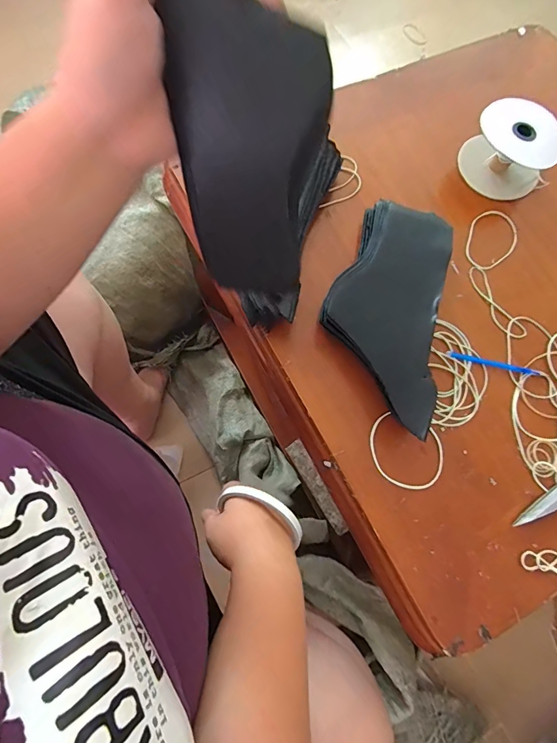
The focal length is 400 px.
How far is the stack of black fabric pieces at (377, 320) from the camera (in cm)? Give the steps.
Edges: (433, 213), (411, 433)
Actual size ≈ 22.8 cm
Size in pixels = √((433 - 411)² + (433 - 213)²) = 221 px
Distance from the camera = focal length · actual size / size in pixels = 400 · 22.8 / 221 = 41.3 cm
